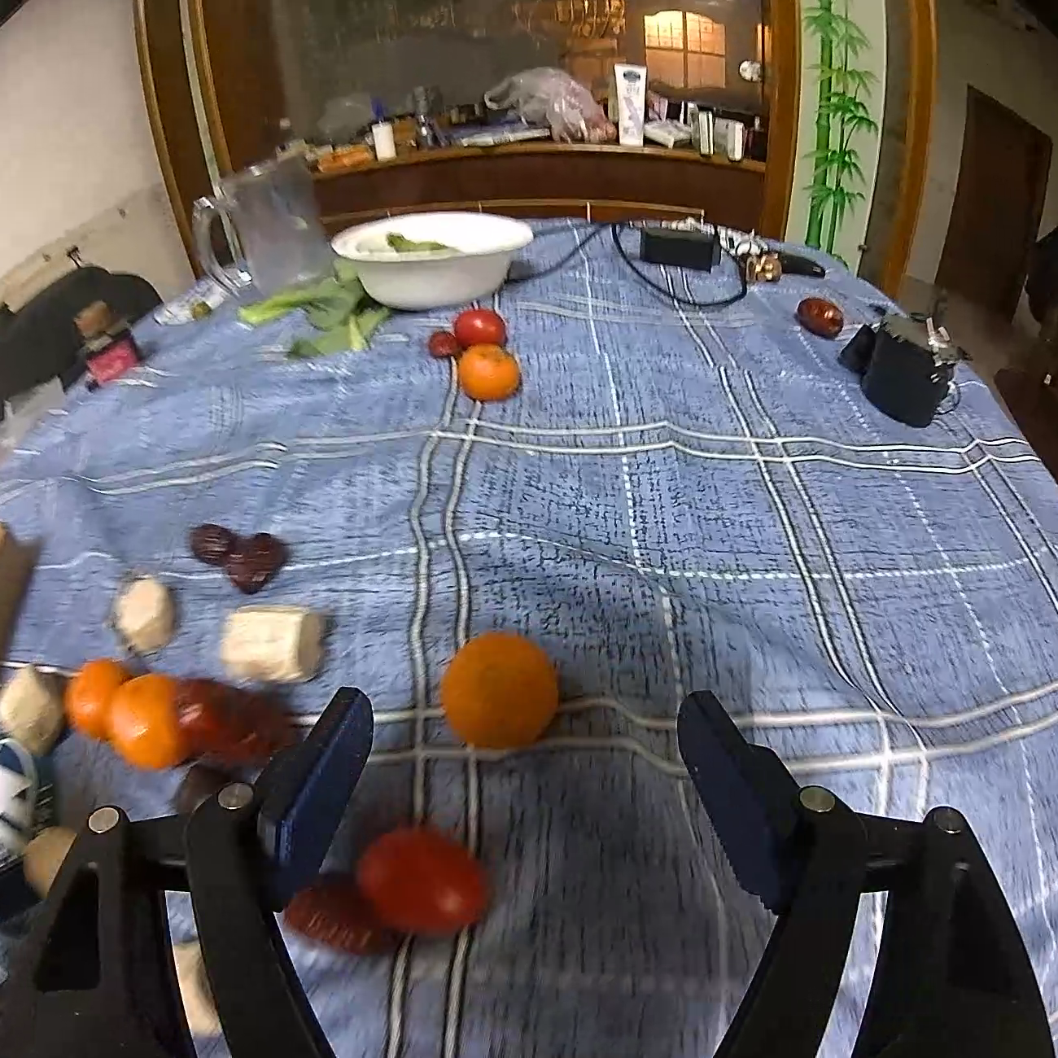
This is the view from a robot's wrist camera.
What is the depth value of the orange at <500, 684> (millimetres)? Number only.
133
Give the depth of the red tomato at <419, 880> relative to the camera. Use millimetres. Number only.
100
the orange at <500, 684> broader than 80 mm
no
How far back from the lens is the white bowl (millimetres)? Number only.
307
